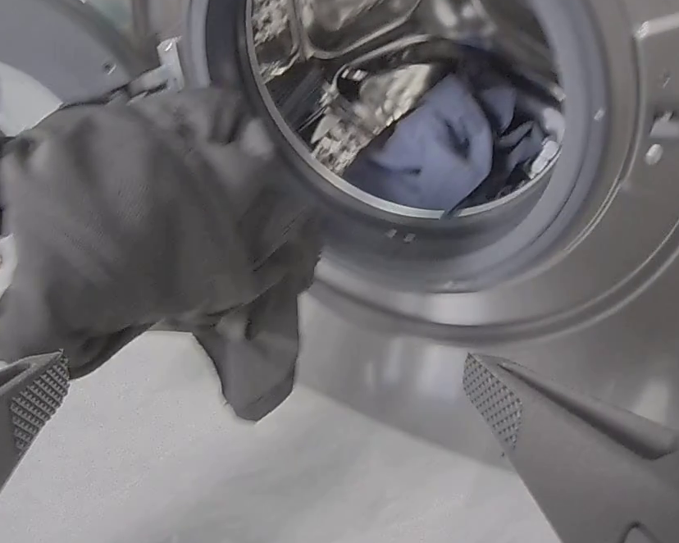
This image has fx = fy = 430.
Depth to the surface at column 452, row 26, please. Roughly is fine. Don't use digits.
Forty-six centimetres.

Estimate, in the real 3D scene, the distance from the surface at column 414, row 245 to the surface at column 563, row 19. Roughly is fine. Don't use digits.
Twenty-four centimetres.

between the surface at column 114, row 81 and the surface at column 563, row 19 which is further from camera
The surface at column 114, row 81.

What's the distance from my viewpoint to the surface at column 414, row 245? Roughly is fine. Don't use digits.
Thirty-nine centimetres.

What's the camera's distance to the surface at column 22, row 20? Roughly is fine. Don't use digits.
Twenty-five centimetres.

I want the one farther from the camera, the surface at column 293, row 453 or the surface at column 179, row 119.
The surface at column 293, row 453.

